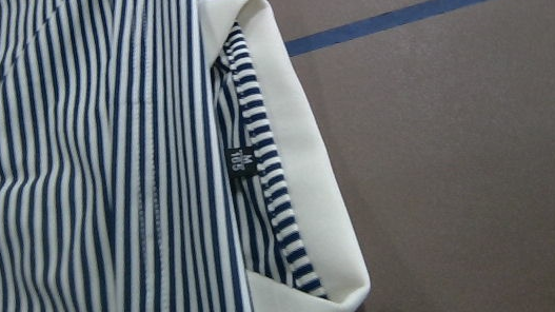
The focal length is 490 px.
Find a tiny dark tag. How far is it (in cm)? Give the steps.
Location: (240, 159)
Edge pixels: (239, 147), (243, 176)
Size in the image = √((243 − 239)² + (176 − 147)²) = 29 px
Real size ≈ 1.3 cm
Depth = focal length × real size ÷ size in the image = 490 × 1.3 ÷ 29 = 22.0 cm
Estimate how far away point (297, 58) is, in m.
0.25
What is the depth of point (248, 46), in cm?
23.8
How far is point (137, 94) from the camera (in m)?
0.23
